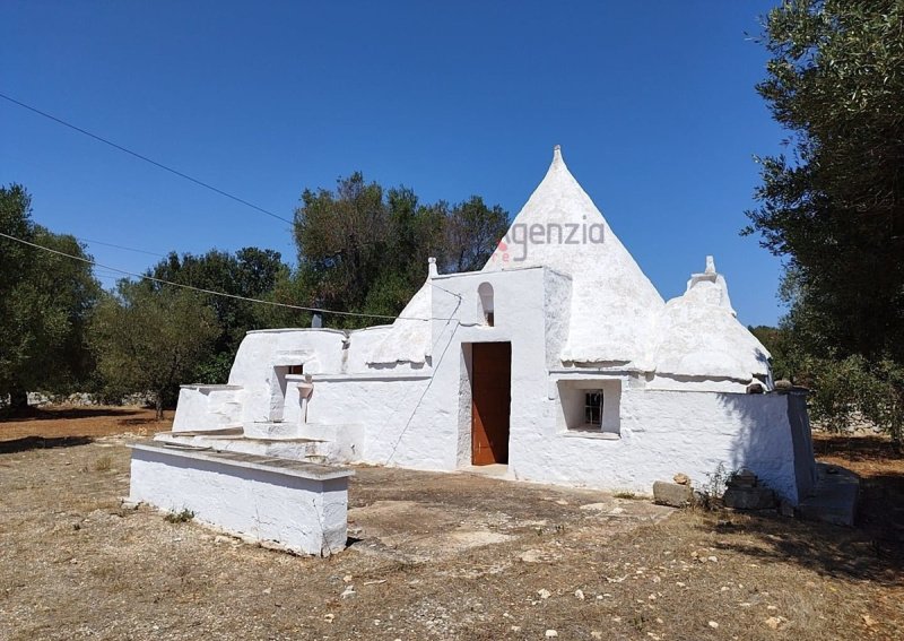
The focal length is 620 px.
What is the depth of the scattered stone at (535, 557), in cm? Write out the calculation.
Edge pixels: (519, 557), (550, 557)
Real span ≈ 33.0 cm
Span in pixels = 550 − 519 = 31 px
Distance from the camera = focal length × real span / span in pixels = 620 × 33.0 / 31 = 660.0 cm
